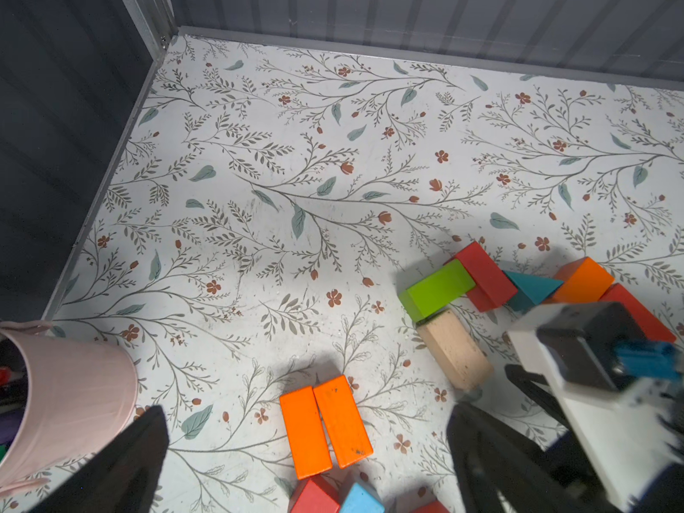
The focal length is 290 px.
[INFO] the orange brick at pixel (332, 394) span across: 29 mm
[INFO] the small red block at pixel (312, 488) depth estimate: 221 mm
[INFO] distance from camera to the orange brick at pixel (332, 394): 242 mm
